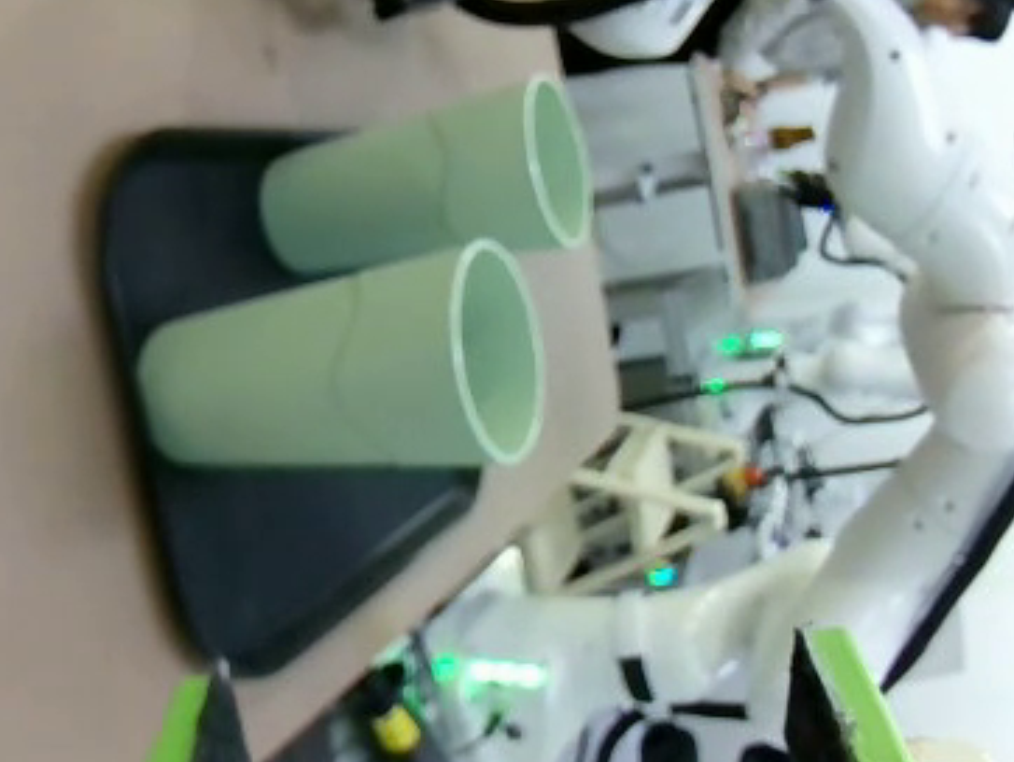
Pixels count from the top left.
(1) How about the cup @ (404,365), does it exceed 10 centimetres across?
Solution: Nope
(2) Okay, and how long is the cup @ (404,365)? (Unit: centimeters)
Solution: 17.3
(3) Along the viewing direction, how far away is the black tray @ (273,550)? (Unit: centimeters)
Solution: 50.5
